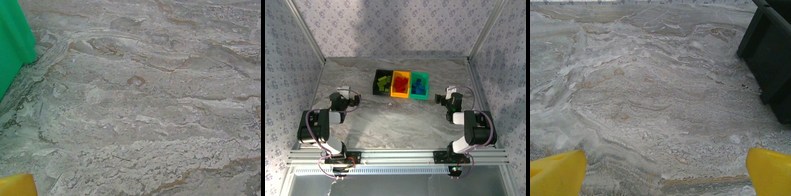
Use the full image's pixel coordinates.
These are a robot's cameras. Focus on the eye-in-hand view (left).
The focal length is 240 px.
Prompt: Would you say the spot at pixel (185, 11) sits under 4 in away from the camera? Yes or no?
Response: No.

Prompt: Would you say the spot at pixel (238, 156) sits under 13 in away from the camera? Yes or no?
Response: Yes.

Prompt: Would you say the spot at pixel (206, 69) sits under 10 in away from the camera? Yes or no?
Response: Yes.

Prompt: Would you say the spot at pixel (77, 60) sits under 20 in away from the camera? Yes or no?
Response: Yes.

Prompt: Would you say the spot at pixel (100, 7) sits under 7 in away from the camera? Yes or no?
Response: No.

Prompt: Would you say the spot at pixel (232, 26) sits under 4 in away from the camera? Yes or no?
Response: No.

